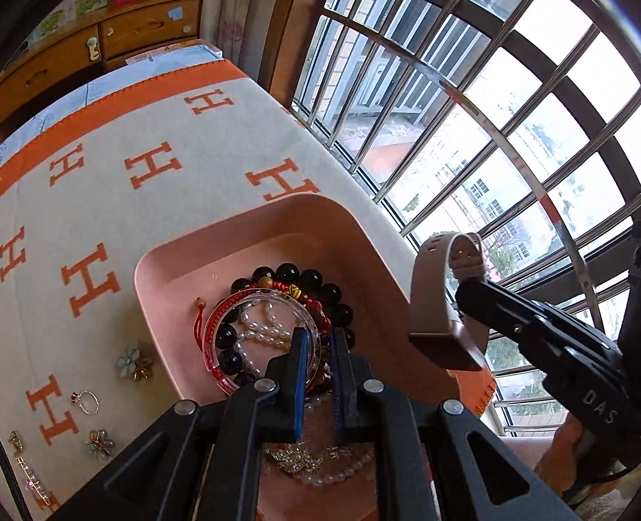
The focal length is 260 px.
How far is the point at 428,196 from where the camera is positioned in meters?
0.552

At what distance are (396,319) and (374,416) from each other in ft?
0.292

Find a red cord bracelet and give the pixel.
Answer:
(218, 316)

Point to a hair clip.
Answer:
[33, 480]

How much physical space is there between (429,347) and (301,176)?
0.176 metres

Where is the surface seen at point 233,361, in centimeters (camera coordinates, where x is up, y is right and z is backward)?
(-5.7, -4.8, -13.1)

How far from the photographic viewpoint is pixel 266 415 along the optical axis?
0.069 metres

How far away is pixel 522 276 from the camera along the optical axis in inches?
16.12

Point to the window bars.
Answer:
(495, 144)

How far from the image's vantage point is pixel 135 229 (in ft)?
0.508

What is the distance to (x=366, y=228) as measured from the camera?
0.213m

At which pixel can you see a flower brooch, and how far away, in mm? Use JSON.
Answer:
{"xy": [132, 362], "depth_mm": 111}

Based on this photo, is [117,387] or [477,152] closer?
[117,387]

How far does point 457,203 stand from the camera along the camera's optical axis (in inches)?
19.38

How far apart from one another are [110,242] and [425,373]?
0.238 m

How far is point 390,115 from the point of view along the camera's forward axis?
1.760 ft

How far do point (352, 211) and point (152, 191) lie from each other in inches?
6.62

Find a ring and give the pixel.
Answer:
(87, 401)

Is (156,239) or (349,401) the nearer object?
(349,401)

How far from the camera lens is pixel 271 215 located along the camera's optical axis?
0.153 m

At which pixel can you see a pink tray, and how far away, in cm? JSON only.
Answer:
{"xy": [248, 230], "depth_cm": 15.2}

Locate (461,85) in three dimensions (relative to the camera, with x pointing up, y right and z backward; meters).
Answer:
(0.328, 0.264, -0.347)

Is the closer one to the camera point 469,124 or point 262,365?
point 262,365
